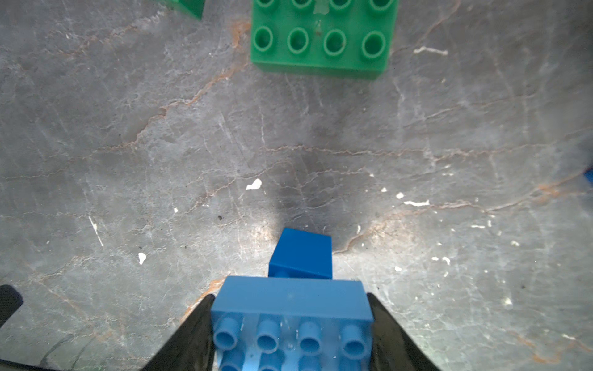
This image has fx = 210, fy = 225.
Question: What's the camera depth reading for point (429, 356)? Roughly is fine.
Answer: It's roughly 14 cm from the lens.

Question: Tell me the distance from the viewpoint to the dark blue brick located at (301, 253). Roughly is fine.
Answer: 12 cm or so.

Question: Depth estimate for the light blue oblong lego brick located at (290, 298), please. Roughly is fine.
Answer: Roughly 8 cm from the viewpoint.

Question: Which lies at the greater depth: point (350, 13) or point (205, 78)?
Answer: Probably point (205, 78).

Question: Which one is deeper in the image, point (52, 67) or point (438, 190)?
Answer: Point (52, 67) is the more distant one.

Question: Determine whether point (90, 95) is located at a distance greater than 30 cm from the camera. (Y/N)
Answer: N

